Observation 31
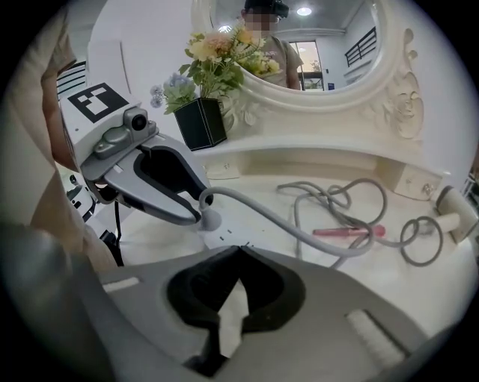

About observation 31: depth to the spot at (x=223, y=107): 0.28 meters
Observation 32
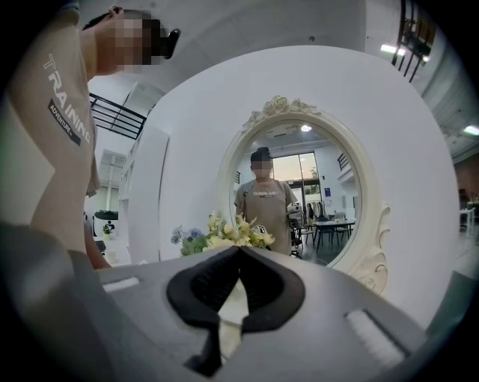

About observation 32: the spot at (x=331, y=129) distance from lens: 0.30 meters
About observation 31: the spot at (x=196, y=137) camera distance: 0.27 meters
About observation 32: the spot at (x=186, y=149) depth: 0.73 meters
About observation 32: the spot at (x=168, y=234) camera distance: 0.72 meters
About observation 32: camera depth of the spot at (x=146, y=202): 0.76 meters
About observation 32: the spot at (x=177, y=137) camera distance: 0.86 meters
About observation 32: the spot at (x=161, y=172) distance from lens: 0.91 meters
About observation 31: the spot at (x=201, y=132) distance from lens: 0.25 meters
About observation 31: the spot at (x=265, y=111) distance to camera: 0.27 meters
